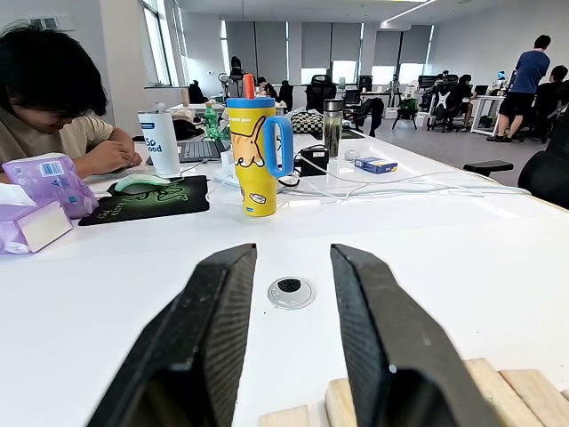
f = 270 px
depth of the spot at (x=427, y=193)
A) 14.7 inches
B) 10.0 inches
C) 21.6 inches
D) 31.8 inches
C
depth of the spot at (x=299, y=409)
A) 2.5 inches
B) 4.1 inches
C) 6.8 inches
C
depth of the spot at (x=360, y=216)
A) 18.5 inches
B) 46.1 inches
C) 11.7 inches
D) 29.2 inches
A
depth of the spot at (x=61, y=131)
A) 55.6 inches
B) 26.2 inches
B
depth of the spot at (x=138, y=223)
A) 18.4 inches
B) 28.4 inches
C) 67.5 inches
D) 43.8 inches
A
